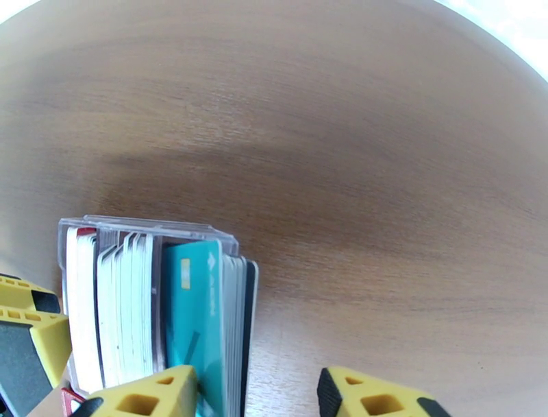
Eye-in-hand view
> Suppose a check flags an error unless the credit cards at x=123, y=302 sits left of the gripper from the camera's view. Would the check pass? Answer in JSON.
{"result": "yes"}
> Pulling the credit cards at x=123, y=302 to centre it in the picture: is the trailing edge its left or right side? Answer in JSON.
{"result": "left"}
